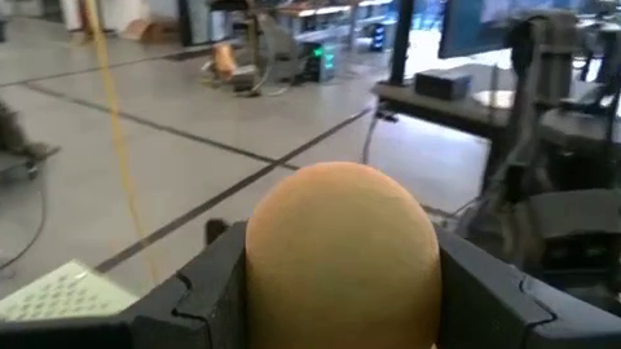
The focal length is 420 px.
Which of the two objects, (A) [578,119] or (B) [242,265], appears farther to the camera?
(A) [578,119]

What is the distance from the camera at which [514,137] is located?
0.530m

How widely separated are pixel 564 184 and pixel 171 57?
6.257 metres

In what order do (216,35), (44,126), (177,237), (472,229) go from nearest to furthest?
(472,229) → (177,237) → (44,126) → (216,35)

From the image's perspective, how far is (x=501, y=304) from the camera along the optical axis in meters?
0.068

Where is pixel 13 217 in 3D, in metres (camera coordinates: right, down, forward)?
(-1.656, 0.242, 2.272)

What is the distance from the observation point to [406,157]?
10.683ft

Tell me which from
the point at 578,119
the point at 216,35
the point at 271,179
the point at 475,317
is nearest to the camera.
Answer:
the point at 475,317

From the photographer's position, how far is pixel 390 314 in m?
0.080

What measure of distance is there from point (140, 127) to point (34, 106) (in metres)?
1.255

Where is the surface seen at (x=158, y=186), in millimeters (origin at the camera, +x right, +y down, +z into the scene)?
(-980, 79, 2669)

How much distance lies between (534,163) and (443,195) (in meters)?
2.483

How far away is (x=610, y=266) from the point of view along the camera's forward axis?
0.271 meters

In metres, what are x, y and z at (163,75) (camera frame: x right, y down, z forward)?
(-1.826, -1.230, 5.111)

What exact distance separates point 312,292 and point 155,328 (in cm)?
3.8

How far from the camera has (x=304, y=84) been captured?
4.985 meters

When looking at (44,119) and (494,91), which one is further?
(44,119)

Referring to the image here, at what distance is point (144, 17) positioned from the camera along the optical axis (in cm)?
618.2

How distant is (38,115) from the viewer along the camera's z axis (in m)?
3.693

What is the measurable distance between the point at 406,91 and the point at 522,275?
1.102m

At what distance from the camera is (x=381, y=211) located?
0.085 metres

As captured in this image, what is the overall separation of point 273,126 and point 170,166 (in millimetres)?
1111

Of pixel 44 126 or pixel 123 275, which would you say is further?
pixel 44 126
